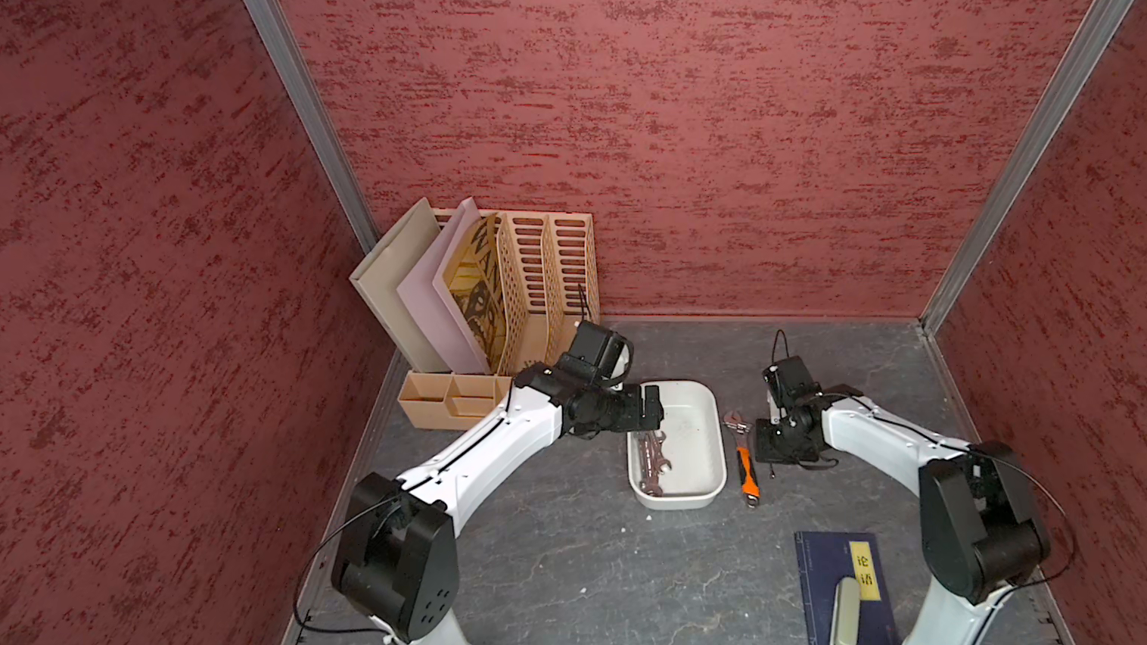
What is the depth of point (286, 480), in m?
0.859
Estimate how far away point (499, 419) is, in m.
0.561
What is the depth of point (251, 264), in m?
0.779
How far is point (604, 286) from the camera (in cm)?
118.1
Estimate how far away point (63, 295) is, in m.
0.525
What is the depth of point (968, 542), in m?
0.494
